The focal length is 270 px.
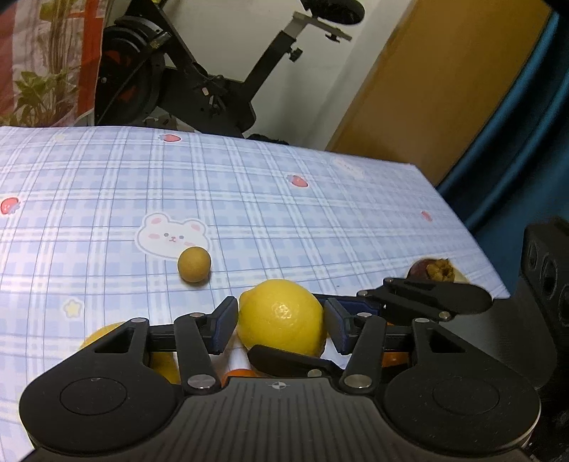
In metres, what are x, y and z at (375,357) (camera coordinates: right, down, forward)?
(0.028, 0.036, 0.068)

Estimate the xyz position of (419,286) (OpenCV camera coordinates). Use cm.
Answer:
(10.0, 3.7, 17.0)

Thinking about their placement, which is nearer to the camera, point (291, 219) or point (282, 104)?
point (291, 219)

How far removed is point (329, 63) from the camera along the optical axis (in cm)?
97.9

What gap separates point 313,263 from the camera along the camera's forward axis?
0.259m

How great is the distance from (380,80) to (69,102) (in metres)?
0.953

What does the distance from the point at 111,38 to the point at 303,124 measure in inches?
38.13

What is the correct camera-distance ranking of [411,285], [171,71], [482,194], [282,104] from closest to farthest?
1. [411,285]
2. [482,194]
3. [171,71]
4. [282,104]

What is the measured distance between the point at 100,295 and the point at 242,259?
0.124 metres

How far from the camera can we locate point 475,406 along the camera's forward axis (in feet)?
0.129

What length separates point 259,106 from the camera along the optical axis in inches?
44.90

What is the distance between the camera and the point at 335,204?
1.121 ft

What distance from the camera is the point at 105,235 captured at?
0.190 m

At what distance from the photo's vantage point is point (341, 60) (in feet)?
3.166

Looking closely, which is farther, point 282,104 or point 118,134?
point 282,104

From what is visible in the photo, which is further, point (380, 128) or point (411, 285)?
point (380, 128)

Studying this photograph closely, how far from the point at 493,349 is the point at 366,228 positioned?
251 mm

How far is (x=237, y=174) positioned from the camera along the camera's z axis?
307 mm

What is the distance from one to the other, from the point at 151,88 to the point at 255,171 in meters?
0.834

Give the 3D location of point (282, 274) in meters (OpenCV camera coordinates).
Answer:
(0.002, 0.034, 0.237)

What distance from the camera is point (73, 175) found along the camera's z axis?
212 mm

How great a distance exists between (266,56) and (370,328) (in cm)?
90.1

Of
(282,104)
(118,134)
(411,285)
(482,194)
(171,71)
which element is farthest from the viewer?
(282,104)
